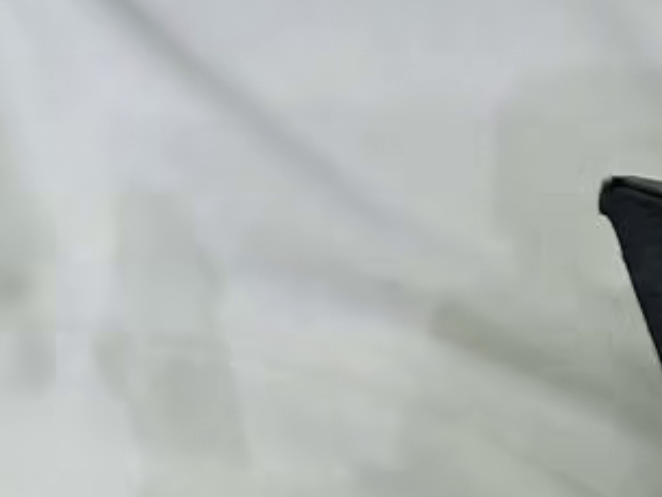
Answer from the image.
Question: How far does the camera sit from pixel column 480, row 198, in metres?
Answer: about 0.160 m

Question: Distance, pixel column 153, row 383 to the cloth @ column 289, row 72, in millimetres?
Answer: about 88 mm

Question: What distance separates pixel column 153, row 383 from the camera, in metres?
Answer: about 0.164 m

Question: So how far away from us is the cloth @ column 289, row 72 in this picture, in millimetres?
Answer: about 175 mm

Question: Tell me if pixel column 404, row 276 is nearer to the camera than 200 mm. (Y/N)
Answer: Y

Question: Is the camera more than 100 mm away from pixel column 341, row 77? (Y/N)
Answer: Y

